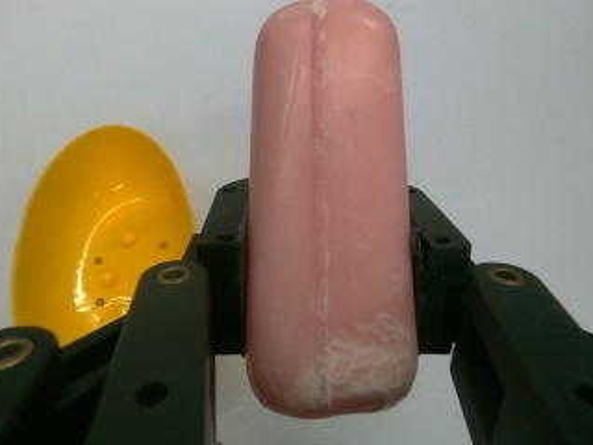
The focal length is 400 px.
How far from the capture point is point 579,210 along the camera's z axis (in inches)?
10.01

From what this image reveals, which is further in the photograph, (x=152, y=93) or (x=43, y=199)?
(x=152, y=93)

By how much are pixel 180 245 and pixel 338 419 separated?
0.374 feet

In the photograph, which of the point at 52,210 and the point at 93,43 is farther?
the point at 93,43

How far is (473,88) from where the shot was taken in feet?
0.950

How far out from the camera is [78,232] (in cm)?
18.8

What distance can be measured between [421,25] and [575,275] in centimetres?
21.0

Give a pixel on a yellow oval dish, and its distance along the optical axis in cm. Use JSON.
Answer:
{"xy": [97, 232], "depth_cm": 19.3}

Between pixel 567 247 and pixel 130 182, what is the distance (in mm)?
252

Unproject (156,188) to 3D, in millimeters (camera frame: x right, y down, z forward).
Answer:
(-69, -17, 198)

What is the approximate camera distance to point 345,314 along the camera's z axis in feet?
0.244

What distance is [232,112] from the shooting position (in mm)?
263

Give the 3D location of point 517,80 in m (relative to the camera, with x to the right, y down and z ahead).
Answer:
(0.162, -0.104, 0.295)

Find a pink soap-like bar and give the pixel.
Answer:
[328, 139]

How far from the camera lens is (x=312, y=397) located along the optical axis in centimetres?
7.1

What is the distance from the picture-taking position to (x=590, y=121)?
0.284 m

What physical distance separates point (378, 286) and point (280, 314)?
0.019m

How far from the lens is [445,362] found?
0.208 metres

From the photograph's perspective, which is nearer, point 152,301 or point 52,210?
point 152,301
